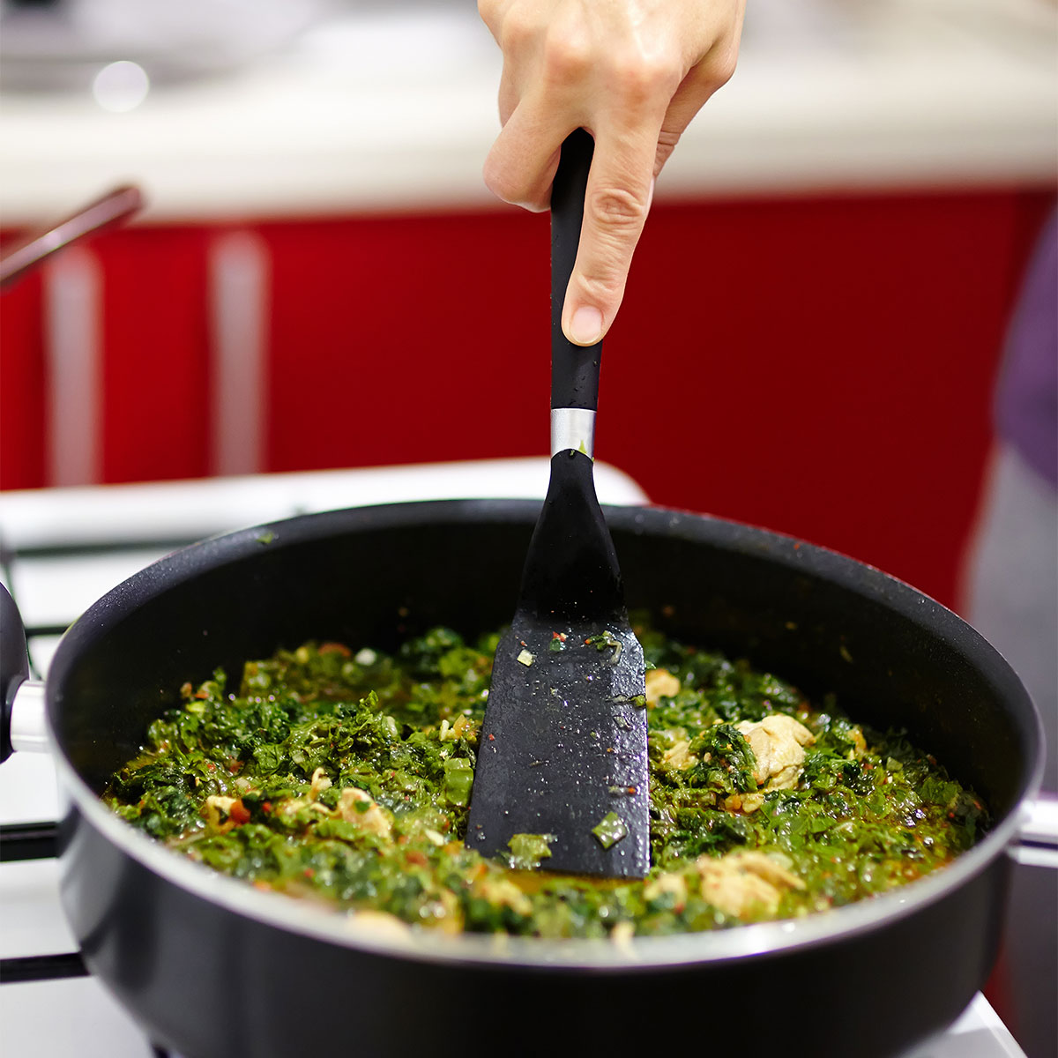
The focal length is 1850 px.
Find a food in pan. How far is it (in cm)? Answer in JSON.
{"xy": [409, 760], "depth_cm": 59.0}
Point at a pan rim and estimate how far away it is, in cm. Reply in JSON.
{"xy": [490, 943], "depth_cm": 43.1}
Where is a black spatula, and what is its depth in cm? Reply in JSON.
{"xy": [567, 633], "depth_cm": 59.9}
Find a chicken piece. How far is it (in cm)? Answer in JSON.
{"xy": [745, 882], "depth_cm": 50.8}
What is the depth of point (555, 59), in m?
0.539
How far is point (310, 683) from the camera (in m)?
0.651
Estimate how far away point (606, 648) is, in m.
0.593
